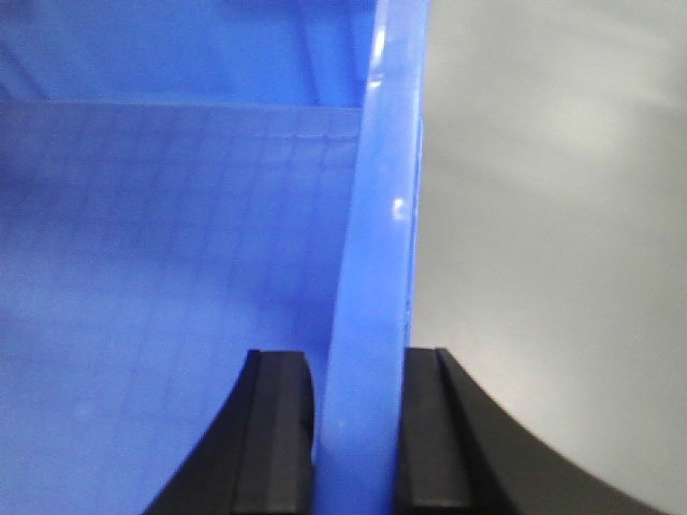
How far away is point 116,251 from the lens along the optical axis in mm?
307

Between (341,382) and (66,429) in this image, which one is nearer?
(341,382)

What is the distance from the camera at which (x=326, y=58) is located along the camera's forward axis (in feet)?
0.967

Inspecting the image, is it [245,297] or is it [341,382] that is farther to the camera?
[245,297]

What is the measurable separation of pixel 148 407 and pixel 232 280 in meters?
0.076

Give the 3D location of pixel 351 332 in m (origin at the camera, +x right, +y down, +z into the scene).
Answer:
(0.002, 0.021, 0.117)

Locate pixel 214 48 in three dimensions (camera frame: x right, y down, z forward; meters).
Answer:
(-0.073, -0.107, 0.299)

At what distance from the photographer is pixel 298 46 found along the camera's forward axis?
11.42 inches

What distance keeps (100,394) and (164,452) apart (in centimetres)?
4.8

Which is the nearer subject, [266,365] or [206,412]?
[266,365]

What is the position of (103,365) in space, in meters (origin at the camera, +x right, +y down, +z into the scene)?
(-0.124, 0.066, 0.275)

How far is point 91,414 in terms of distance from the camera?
0.264 metres

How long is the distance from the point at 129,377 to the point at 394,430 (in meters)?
0.216

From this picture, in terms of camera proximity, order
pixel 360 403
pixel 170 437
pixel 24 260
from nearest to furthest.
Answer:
pixel 360 403
pixel 170 437
pixel 24 260

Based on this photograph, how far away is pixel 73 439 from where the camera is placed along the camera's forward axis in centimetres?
25.9

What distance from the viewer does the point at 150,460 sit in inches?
9.84

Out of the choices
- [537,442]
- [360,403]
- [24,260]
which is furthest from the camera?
[24,260]

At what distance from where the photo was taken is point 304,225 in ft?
1.001

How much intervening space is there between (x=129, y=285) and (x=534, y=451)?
0.871 ft

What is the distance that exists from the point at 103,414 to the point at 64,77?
0.211 meters

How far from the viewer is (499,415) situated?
0.086 metres

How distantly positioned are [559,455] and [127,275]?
0.271m

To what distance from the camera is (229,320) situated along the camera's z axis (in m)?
0.280
